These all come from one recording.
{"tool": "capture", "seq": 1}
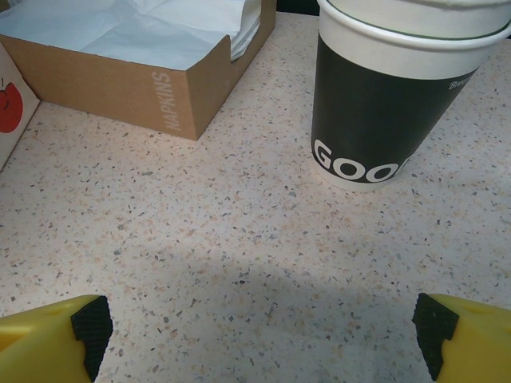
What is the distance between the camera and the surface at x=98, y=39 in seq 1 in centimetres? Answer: 23.9 centimetres
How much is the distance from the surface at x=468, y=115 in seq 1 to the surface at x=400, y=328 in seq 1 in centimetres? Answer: 20.6 centimetres
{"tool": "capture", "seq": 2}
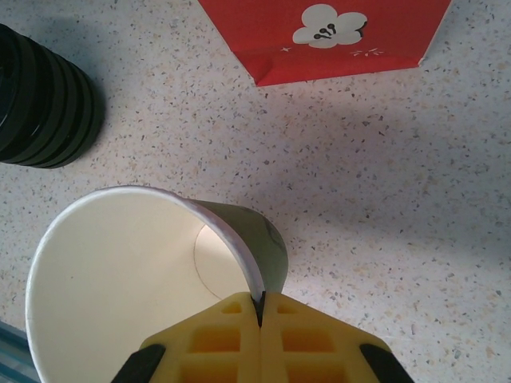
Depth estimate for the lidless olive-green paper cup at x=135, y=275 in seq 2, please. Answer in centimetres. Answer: 15.1 centimetres
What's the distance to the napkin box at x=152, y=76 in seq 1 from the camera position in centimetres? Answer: 20.5 centimetres
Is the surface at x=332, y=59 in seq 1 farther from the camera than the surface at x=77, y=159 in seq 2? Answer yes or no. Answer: no
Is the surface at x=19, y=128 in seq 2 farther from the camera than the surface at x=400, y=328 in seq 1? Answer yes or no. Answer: yes
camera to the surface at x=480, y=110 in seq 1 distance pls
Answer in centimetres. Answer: 27.1 centimetres
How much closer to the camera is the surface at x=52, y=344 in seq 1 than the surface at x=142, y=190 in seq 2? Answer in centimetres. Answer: 2.7 centimetres
